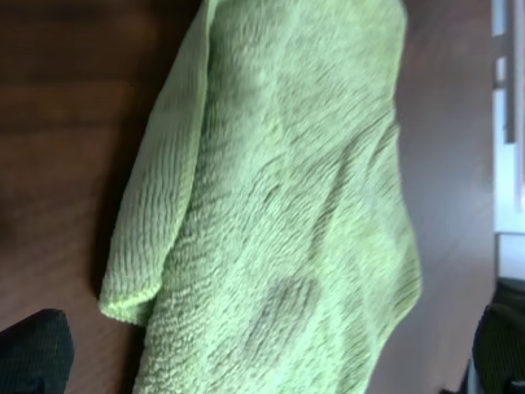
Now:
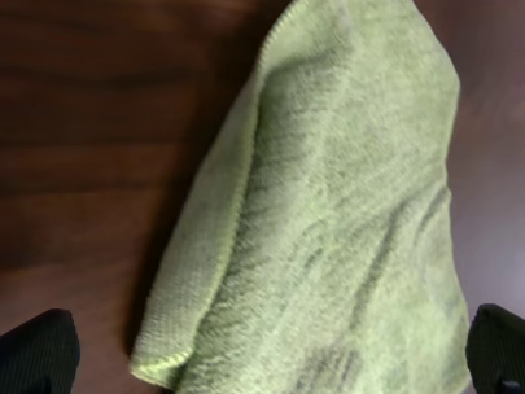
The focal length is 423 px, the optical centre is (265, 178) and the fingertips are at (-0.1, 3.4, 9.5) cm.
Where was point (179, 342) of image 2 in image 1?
[147, 278]
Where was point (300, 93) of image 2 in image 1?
[251, 27]
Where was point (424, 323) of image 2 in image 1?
[376, 251]
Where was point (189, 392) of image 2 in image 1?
[161, 324]
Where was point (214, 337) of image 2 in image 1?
[181, 272]
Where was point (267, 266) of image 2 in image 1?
[228, 200]
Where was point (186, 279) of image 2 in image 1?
[149, 216]
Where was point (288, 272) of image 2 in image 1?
[248, 207]
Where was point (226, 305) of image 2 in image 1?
[190, 240]
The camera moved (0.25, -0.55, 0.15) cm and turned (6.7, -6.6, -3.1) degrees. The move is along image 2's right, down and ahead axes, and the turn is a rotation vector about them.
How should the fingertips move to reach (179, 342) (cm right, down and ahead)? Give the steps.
Same point in image 1: (147, 278)
Lens distortion: small
Without the rotation = (147, 278) rotated by (-6.7, 6.6, 3.1) degrees = (188, 323)
Disparity in y = 323 - 342 = -19 px
Pixels from centre = 323 - 178 = 145 px
Depth = (focal length × move down - pixels from centre × move ahead) / disparity = (423 × (-0.55) - 145 × 0.15) / (-19) = (-232.65 - 21.75) / (-19) = -254.4 / (-19) = 13.4 cm
Right of the camera = (x - centre x) × depth / focal length = (179 - 265) × 13.4 / 423 = -2.7 cm
Down from the camera = (y - centre y) × depth / focal length = (342 - 178) × 13.4 / 423 = 5.2 cm
Offset = (right, down, depth) - fingertips = (-2.7, 5.2, 13.4) - (-0.1, 3.4, 9.5) = (-2.6, 1.8, 3.9) cm
Would closing now pinch that exact spot? no
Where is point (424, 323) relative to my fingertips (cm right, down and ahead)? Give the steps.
Same point in image 1: (376, 251)
Lens distortion: small
Without the rotation = (376, 251) rotated by (-6.7, 6.6, 3.1) degrees = (428, 315)
Disparity in y = 315 - 323 = -8 px, too small to triangulate
Depth by eye ≈ 28.3 cm
Right of the camera = (x - centre x) × depth / focal length = (424 - 265) × 28.3 / 423 = 10.6 cm
Down from the camera = (y - centre y) × depth / focal length = (323 - 178) × 28.3 / 423 = 9.7 cm
Offset = (right, down, depth) - fingertips = (10.6, 9.7, 28.3) - (-0.1, 3.4, 9.5) = (10.7, 6.3, 18.8) cm
Would closing now pinch that exact spot? no
